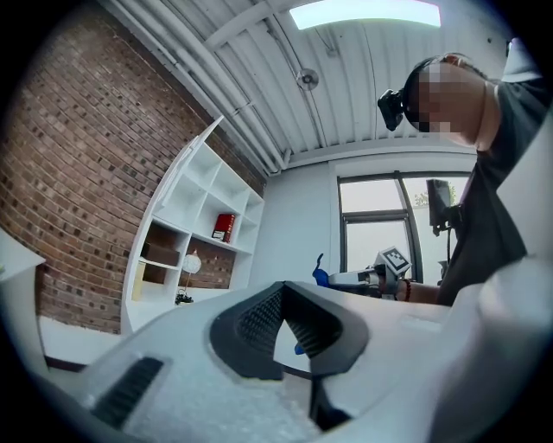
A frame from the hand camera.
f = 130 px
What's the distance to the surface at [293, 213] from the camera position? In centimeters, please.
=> 169.1 centimeters.
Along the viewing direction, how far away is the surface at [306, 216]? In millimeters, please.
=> 1593 millimeters.
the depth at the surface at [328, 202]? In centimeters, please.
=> 154.0 centimeters.
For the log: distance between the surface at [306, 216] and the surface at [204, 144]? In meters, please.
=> 1.296 meters.
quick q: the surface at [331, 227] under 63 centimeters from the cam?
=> No.
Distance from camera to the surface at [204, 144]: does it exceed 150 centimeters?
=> No.
